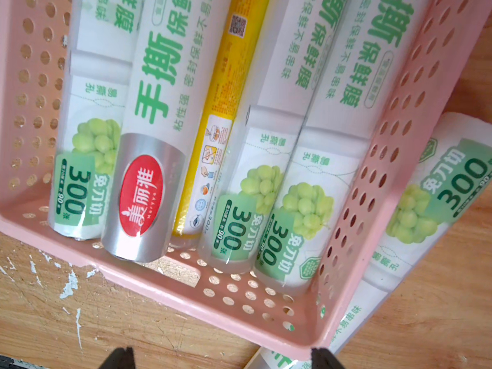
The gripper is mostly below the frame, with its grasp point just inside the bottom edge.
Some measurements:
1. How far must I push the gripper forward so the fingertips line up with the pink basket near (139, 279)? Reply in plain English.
The forward offset of the pink basket near (139, 279) from the gripper's fingertips along the tool axis is 3.4 inches.
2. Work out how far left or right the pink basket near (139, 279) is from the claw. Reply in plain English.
Compared with the fingertips, the pink basket near (139, 279) sits off to the side by 2.4 inches left.
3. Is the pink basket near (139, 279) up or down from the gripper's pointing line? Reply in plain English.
To aim directly at the pink basket near (139, 279), the end effector must shift, in its own frame, down.
